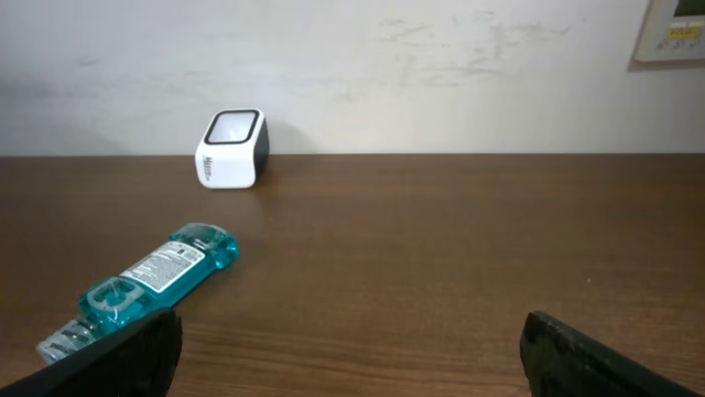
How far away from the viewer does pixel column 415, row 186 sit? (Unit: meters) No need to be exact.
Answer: 0.52
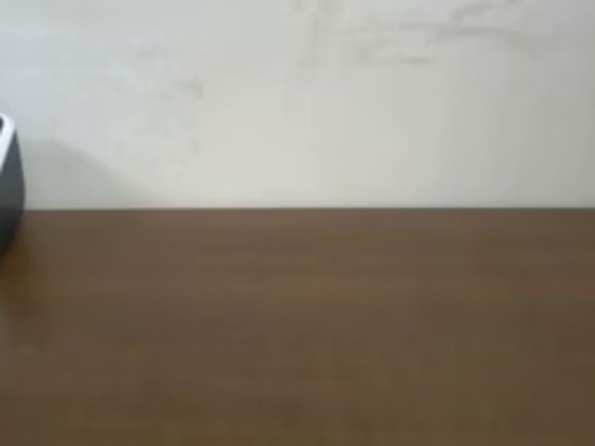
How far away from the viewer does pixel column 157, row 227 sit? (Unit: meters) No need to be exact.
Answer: 0.60
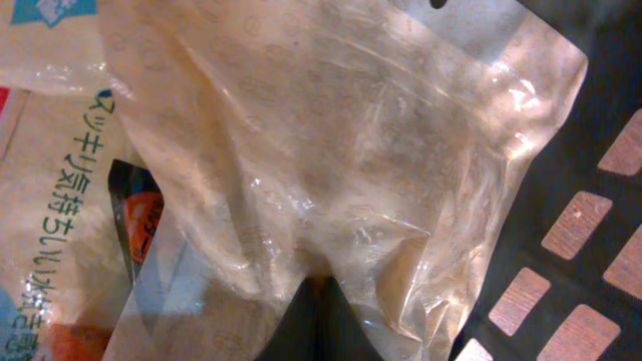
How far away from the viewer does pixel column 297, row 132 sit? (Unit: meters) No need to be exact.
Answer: 0.10
